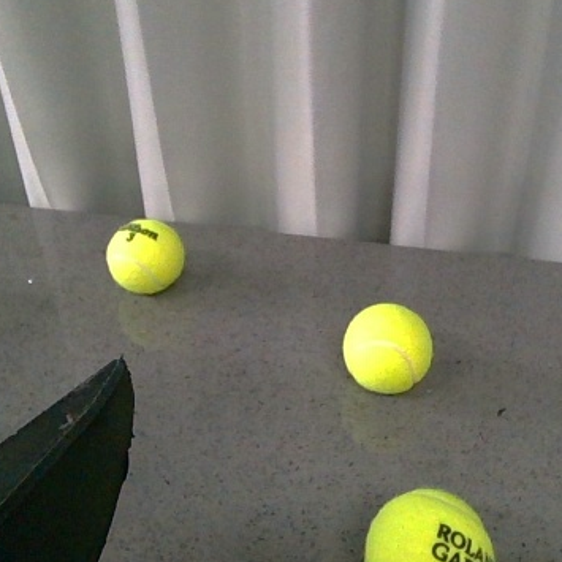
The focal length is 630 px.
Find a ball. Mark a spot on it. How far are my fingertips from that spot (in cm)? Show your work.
Where the fingertips would meet: pixel (384, 382), depth: about 10.0 cm
Ball: pixel (431, 558), depth: about 31.3 cm
Forward = object depth - fingertip depth = 31.3 - 10.0 = 21.3 cm
Right of the fingertips: about 4.0 cm
Down from the fingertips: about 13.6 cm
Straight-line distance = sqrt(forward^2 + right^2 + down^2) = sqrt(21.3^2 + 4.0^2 + 13.6^2) = 25.6 cm
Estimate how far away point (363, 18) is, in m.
0.57
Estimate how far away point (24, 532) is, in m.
0.07
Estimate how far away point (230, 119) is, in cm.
66.6
